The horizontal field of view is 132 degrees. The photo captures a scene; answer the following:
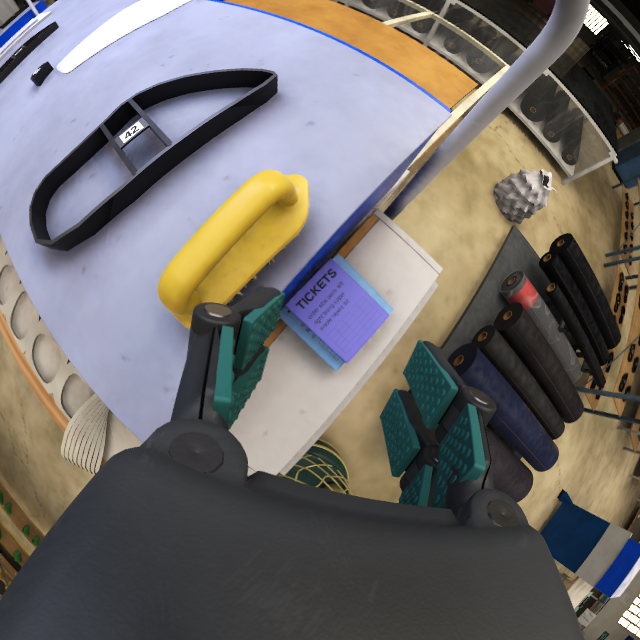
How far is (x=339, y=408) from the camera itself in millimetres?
445

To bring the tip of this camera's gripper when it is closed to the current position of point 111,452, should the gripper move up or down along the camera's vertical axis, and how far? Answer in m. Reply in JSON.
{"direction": "down", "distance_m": 0.418}

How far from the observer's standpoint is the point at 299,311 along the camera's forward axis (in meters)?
0.386

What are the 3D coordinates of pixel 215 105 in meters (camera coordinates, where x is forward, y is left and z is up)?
(0.250, 0.126, 0.259)

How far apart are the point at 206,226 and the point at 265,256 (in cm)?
6.0

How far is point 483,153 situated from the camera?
1963 mm

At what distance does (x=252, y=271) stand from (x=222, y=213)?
2.31 inches

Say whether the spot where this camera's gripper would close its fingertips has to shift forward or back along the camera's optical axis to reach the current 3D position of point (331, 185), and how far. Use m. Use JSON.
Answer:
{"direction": "forward", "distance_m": 0.135}

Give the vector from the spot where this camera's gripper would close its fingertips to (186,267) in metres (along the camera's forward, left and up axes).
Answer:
(0.034, 0.092, 0.058)

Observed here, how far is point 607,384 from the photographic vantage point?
2123mm

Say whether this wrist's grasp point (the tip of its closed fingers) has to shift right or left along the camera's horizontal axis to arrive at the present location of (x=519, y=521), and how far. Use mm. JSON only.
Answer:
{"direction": "right", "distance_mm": 32}

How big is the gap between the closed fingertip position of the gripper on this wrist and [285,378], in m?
0.304

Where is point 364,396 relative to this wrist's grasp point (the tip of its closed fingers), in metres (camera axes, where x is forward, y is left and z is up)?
(1.600, -0.278, -0.466)

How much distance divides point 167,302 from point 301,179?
150mm

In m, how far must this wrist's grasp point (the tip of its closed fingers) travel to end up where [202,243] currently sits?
0.116

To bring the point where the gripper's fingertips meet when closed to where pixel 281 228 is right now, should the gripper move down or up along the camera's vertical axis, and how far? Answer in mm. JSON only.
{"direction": "up", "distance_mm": 100}

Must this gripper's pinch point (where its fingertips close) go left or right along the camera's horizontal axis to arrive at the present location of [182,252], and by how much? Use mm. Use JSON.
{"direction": "left", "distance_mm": 96}

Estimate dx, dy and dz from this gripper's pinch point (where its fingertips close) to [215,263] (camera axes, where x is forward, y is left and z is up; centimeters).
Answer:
(4.4, 7.6, 6.2)

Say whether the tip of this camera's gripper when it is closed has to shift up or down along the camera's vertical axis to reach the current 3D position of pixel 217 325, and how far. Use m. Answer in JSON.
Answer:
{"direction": "up", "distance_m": 0.023}

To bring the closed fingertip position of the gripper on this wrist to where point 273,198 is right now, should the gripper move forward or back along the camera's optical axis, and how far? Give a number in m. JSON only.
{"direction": "forward", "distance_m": 0.048}
